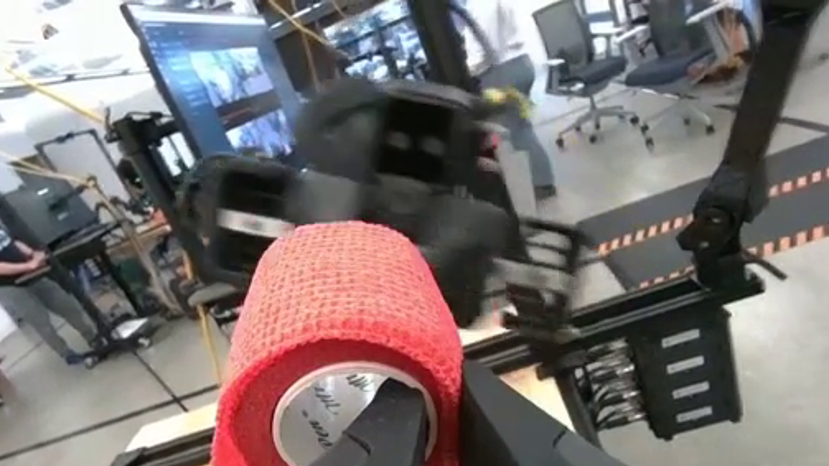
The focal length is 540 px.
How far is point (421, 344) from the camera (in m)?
0.10
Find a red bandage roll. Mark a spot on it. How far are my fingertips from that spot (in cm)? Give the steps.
Where the fingertips would meet: at (441, 395), depth ≈ 11.0 cm
Red bandage roll: at (345, 328), depth ≈ 9.5 cm
Forward = object depth - fingertip depth = 9.5 - 11.0 = -1.5 cm
Right of the fingertips ≈ -1.8 cm
Down from the fingertips ≈ -1.4 cm
Distance = √(forward² + right² + down²) = √((-1.5)² + (-1.8)² + (-1.4)²) = 2.7 cm
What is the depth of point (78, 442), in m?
3.17
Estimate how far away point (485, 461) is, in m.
0.08
